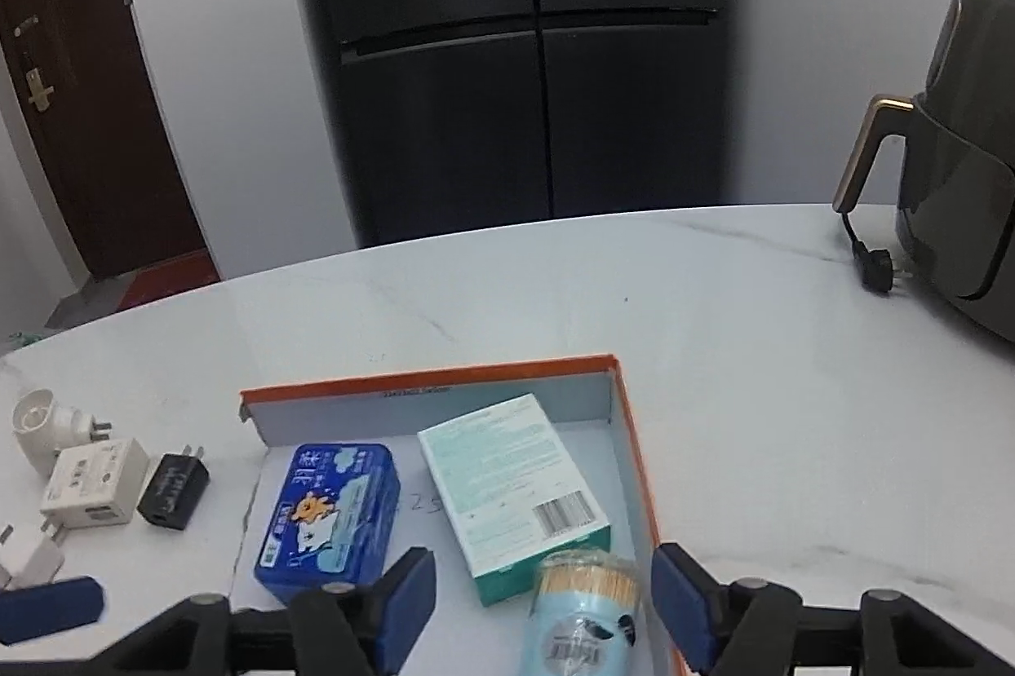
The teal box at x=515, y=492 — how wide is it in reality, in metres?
0.068 metres
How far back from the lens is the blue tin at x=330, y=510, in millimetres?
292 millimetres
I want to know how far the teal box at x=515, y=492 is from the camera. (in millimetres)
296 millimetres
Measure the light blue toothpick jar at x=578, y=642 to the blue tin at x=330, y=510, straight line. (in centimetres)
14.3 centimetres
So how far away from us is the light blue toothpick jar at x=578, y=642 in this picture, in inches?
8.9 inches
